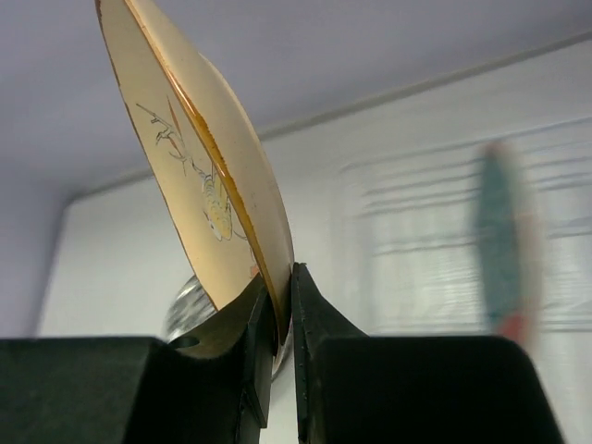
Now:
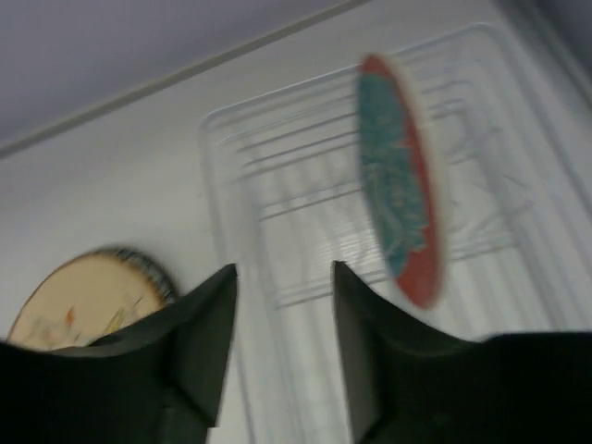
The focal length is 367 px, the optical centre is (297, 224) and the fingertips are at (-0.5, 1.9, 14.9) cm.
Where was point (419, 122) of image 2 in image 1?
[518, 213]
